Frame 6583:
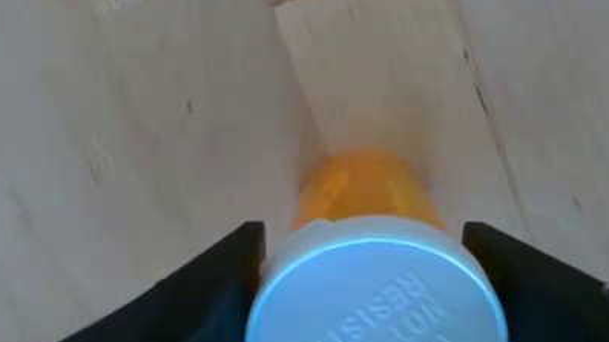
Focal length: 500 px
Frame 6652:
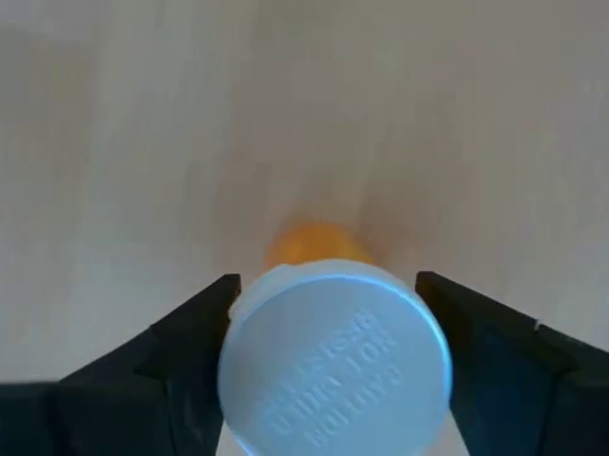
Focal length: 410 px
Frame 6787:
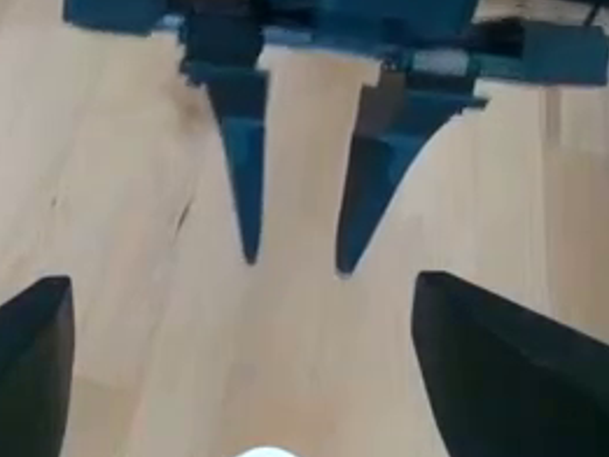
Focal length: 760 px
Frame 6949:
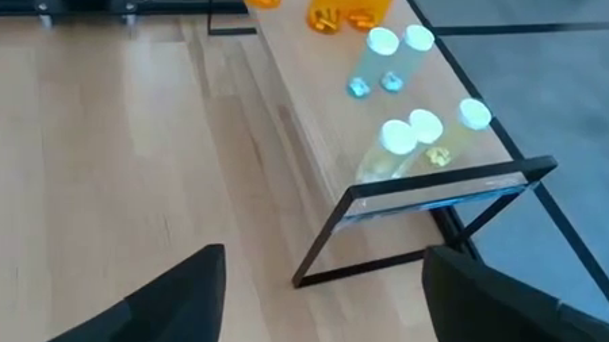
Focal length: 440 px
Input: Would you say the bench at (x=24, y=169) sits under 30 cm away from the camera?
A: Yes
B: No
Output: B
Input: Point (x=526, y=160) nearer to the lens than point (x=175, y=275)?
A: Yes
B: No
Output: B
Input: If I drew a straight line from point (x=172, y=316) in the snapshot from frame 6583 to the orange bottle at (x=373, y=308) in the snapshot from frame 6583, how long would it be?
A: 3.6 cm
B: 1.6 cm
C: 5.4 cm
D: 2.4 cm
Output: A
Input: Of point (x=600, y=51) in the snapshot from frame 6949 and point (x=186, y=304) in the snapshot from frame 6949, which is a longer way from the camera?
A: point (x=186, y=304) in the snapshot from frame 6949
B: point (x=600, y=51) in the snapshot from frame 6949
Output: B
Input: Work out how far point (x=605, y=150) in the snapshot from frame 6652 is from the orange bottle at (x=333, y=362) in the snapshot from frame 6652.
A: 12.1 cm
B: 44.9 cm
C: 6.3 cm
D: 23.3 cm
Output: A
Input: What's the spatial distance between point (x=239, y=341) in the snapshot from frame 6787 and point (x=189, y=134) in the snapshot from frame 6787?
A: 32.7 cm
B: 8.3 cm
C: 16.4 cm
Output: C
